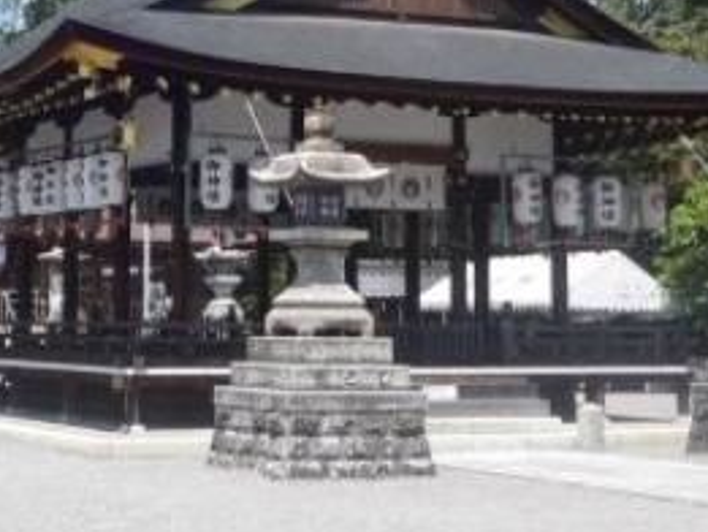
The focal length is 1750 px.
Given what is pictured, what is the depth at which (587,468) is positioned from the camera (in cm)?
1744

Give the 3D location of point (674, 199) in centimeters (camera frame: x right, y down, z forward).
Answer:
(679, -143, 3763)

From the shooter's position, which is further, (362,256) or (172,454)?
(362,256)

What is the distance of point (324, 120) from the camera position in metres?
17.5

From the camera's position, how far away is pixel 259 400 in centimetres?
1645

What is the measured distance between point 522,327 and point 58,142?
711 centimetres

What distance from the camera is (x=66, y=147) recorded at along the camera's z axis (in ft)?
75.2

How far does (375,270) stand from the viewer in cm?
3562

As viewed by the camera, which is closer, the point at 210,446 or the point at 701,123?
the point at 210,446

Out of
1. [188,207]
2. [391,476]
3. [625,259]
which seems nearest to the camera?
[391,476]

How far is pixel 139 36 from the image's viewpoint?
61.3ft

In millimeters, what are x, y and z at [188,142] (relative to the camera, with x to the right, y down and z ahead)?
(-1922, -1429, 20252)

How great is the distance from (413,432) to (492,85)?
5542 millimetres

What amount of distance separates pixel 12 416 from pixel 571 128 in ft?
27.9

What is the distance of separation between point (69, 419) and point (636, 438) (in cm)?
694

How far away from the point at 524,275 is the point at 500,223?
1750 cm

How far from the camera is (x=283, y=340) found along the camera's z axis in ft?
54.3

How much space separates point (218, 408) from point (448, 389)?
705 cm

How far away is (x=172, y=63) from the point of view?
1888cm

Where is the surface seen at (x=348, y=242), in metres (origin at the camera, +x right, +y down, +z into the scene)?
(-0.05, -0.23, 17.18)

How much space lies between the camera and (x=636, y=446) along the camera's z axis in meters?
20.7

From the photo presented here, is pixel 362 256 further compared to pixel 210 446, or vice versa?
pixel 362 256

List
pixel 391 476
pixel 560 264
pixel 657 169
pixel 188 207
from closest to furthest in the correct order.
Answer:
pixel 391 476
pixel 188 207
pixel 560 264
pixel 657 169
